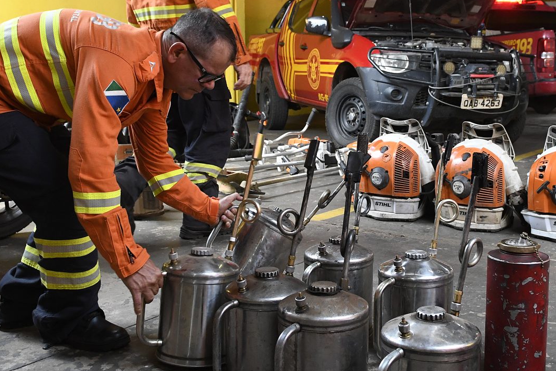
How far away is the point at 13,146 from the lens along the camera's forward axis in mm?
2341

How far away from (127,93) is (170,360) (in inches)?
32.6

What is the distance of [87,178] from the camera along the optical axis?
2.06 m

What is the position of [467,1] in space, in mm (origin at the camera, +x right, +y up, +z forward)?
(1852, 1801, 6818)

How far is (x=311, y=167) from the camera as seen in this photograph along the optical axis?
7.84 ft

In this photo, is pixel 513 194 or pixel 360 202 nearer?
pixel 360 202

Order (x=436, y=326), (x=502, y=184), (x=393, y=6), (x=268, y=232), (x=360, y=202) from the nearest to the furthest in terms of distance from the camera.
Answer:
(x=436, y=326) → (x=268, y=232) → (x=360, y=202) → (x=502, y=184) → (x=393, y=6)

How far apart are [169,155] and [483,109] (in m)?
4.04

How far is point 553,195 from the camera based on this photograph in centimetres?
364

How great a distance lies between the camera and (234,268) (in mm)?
2294

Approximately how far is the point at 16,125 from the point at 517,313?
164 cm

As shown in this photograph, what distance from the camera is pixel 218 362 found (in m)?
2.12

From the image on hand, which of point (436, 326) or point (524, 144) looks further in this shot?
point (524, 144)

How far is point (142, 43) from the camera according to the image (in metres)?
2.20

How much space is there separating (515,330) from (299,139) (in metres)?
4.19

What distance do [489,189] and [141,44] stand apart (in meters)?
2.41

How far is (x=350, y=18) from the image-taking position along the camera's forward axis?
6749 mm

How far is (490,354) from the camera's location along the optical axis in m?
2.18

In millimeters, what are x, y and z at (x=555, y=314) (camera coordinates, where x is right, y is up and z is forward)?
(1034, -484, 2641)

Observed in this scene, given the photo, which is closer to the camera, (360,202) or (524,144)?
(360,202)

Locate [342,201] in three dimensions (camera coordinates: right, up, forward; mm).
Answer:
(455, -110, 5085)

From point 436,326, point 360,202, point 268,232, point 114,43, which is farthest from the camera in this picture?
point 360,202

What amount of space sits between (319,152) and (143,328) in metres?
3.44
